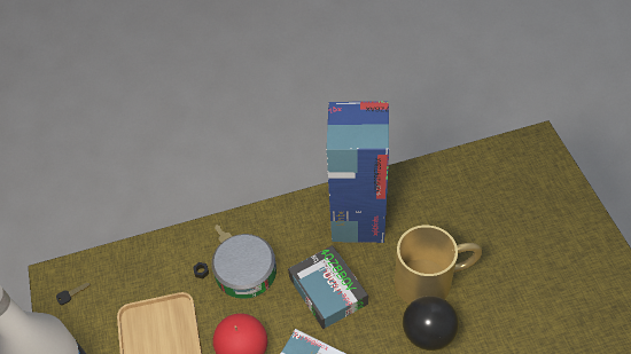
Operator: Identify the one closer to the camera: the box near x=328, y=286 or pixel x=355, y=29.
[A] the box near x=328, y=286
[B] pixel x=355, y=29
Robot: A
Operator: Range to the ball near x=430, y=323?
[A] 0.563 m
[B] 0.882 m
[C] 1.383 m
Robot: B
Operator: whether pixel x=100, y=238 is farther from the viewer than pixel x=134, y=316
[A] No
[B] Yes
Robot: B
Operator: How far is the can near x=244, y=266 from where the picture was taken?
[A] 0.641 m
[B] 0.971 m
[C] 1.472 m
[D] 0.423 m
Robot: B
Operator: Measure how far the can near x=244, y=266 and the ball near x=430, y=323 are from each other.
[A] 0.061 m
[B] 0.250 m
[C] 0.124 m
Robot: B
